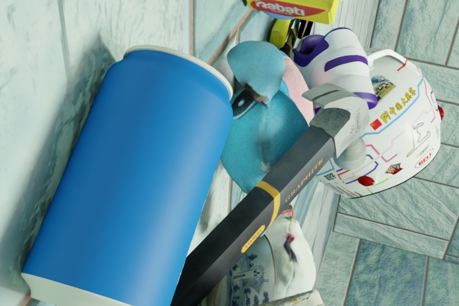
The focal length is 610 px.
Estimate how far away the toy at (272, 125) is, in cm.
65.3
